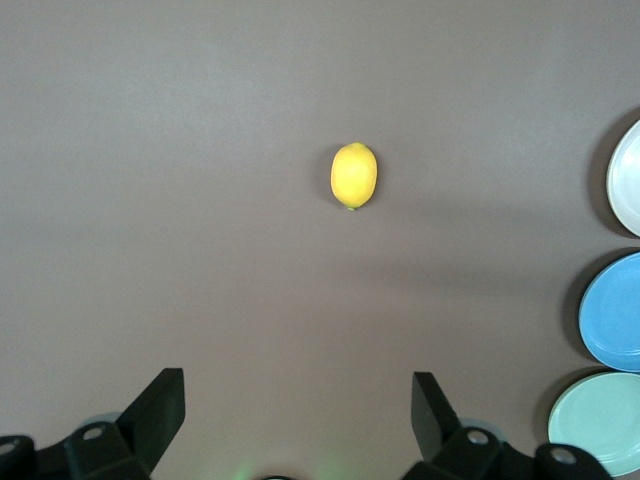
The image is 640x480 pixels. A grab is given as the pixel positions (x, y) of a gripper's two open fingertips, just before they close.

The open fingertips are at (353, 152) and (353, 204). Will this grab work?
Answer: No

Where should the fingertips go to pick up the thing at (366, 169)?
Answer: [[324, 176], [382, 175]]

